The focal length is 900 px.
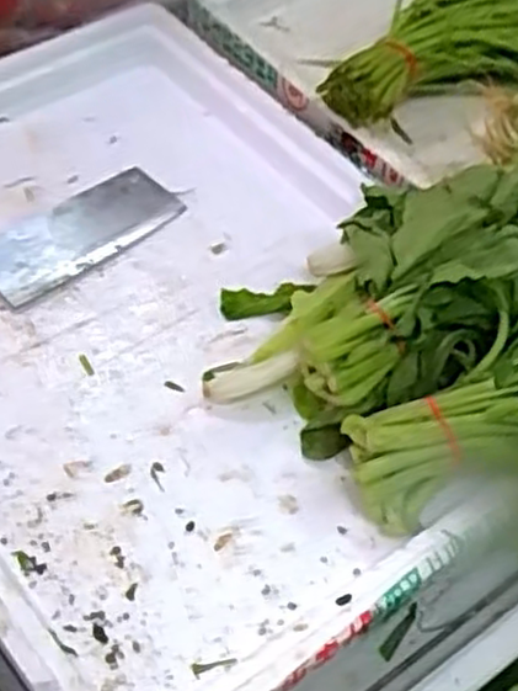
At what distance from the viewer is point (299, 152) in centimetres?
82.5

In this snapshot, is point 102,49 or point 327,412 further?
point 102,49

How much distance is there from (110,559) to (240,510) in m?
0.094

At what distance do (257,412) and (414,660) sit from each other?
0.203 metres

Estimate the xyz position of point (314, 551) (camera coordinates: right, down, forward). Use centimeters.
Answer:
(3.6, 13.5, 57.5)

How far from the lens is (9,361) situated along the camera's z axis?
0.660m

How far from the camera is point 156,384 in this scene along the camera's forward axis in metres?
0.654

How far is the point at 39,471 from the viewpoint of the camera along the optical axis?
597 mm

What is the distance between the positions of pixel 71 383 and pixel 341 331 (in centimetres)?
19.7

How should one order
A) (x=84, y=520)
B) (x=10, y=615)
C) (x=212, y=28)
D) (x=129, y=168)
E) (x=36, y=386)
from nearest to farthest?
(x=10, y=615)
(x=84, y=520)
(x=36, y=386)
(x=129, y=168)
(x=212, y=28)

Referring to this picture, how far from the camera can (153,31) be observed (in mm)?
882

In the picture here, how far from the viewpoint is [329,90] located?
810 millimetres

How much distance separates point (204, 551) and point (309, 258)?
269 millimetres

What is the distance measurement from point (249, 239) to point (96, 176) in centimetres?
14.4

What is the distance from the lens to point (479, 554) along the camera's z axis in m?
0.579

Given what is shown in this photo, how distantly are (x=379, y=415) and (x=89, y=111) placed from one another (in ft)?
1.357

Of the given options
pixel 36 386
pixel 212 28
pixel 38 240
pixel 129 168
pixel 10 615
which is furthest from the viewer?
pixel 212 28

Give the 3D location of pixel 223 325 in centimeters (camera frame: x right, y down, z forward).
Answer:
(-2.8, -1.3, 69.4)

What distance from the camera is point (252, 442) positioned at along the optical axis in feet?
2.051

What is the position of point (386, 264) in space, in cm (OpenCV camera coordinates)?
(8.7, -5.2, 63.9)

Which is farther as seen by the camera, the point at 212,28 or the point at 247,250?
the point at 212,28

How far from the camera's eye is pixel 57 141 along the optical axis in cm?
81.0

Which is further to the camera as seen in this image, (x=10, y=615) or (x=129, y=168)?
(x=129, y=168)
